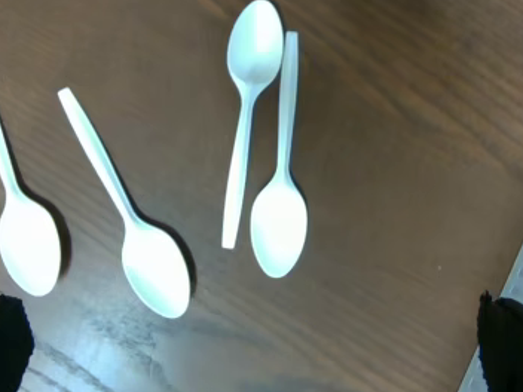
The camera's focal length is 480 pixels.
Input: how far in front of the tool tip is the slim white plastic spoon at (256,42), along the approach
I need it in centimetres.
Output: 25.6 cm
